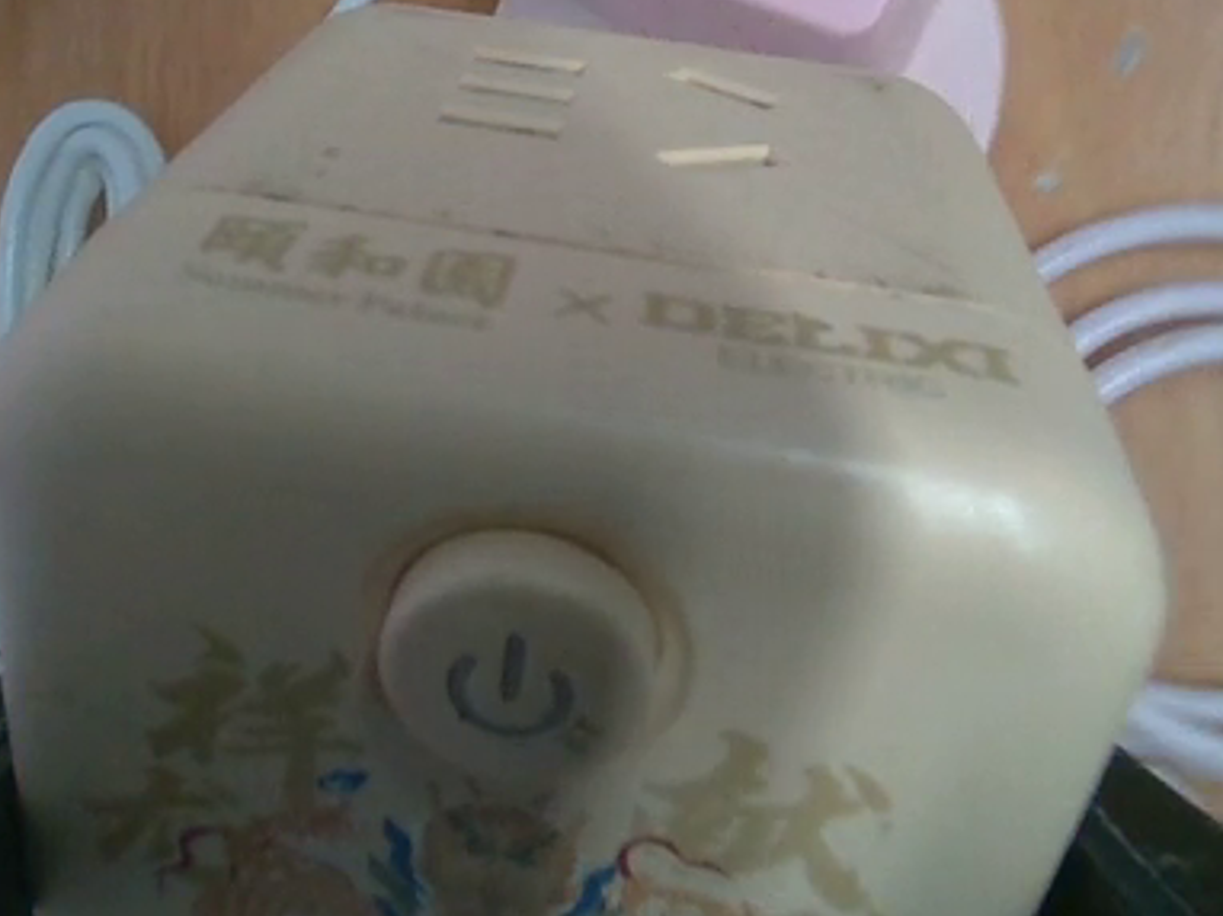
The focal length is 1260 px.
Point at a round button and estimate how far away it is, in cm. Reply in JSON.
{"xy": [517, 648], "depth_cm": 5.6}
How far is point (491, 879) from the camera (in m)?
0.064
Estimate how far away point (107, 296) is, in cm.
5.8
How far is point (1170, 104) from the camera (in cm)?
24.6
